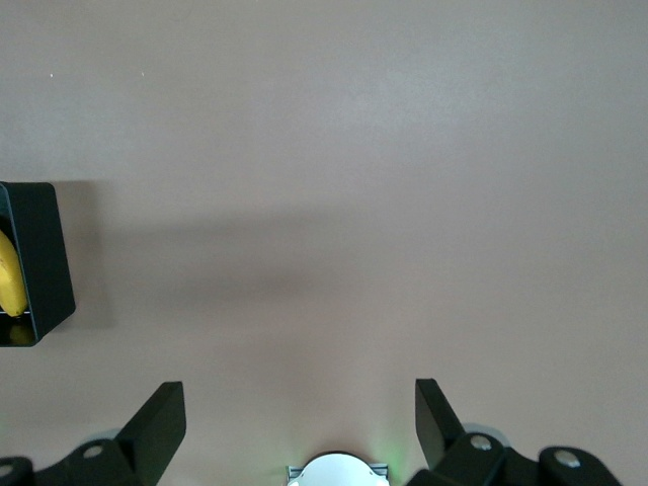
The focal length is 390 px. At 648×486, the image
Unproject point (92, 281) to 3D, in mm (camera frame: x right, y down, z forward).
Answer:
(-395, 63, 657)

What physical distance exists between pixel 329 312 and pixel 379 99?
341 millimetres

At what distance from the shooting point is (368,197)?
1.979ft

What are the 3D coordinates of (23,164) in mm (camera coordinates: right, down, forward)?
(-480, -127, 614)

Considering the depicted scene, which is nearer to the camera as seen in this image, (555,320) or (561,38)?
(561,38)

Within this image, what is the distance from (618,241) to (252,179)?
0.57 metres

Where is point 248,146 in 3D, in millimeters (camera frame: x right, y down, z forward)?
(-118, -149, 593)

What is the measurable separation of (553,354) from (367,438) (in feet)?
1.16

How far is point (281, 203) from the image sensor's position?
0.61 meters

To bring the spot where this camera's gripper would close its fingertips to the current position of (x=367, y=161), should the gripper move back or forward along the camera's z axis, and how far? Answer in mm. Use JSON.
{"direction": "forward", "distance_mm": 427}

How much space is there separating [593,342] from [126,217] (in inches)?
31.16

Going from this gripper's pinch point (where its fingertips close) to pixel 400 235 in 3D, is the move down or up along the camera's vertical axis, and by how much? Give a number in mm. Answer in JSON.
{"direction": "up", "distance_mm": 74}

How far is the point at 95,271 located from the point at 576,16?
2.696ft

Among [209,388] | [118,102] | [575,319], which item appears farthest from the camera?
[209,388]

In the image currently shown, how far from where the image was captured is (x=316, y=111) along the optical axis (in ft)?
1.89

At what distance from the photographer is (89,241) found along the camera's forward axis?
2.098ft

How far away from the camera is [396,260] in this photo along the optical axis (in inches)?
24.57

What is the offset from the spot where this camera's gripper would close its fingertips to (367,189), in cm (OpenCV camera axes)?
(7.3, -14.3, 43.7)

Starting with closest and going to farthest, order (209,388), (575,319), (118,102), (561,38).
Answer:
(561,38)
(118,102)
(575,319)
(209,388)

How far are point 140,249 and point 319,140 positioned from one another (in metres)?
0.34

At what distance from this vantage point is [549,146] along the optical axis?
573 millimetres

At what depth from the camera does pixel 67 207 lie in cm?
62.7

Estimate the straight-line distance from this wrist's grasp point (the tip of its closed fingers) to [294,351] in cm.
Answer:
52.2

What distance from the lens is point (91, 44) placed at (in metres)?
0.57

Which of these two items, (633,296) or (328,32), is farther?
(633,296)

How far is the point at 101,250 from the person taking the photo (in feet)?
2.11

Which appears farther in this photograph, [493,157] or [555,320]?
[555,320]
